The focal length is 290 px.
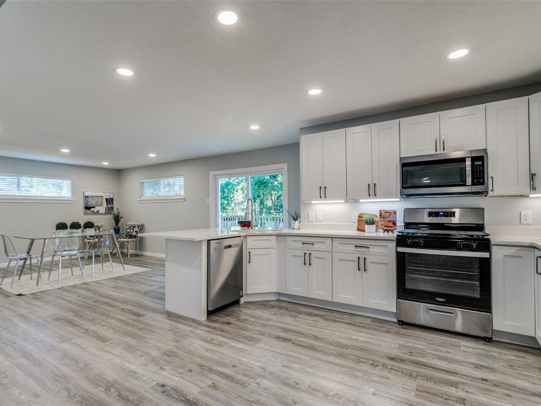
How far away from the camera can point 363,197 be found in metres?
3.59

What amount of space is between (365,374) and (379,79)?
2561mm

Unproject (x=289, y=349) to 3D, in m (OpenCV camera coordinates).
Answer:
(0.17, 1.30, 2.53)

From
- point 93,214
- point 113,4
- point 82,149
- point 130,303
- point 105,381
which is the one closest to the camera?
point 113,4

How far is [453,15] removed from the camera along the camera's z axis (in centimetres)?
184

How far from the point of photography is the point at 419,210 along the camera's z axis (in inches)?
132

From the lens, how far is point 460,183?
299 centimetres

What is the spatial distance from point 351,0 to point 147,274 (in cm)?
546

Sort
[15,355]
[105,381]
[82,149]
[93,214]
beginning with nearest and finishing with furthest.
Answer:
1. [105,381]
2. [15,355]
3. [82,149]
4. [93,214]

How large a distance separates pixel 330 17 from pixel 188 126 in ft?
9.51

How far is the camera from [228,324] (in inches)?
122

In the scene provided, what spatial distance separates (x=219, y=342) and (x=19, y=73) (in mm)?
3033

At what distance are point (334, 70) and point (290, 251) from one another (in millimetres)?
2196

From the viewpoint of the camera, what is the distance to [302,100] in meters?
3.29

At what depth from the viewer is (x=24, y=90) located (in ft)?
9.46

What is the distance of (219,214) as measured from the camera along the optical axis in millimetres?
6632

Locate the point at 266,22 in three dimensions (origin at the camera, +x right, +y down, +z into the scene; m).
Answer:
(-0.02, -1.20, 1.89)

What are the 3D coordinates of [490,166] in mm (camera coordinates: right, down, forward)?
(2233, -365, 2914)

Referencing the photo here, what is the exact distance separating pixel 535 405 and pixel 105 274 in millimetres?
6109

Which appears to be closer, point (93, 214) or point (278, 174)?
point (278, 174)

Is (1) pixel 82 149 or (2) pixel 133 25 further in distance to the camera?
(1) pixel 82 149

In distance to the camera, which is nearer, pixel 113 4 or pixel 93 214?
pixel 113 4

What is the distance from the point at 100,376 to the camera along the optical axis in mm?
2129
